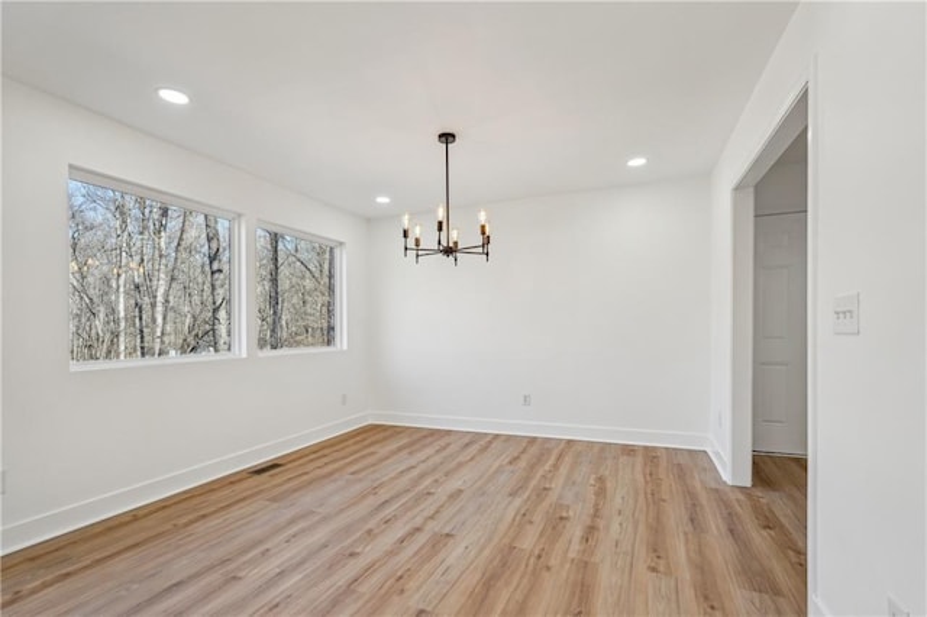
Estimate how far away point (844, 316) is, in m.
1.426
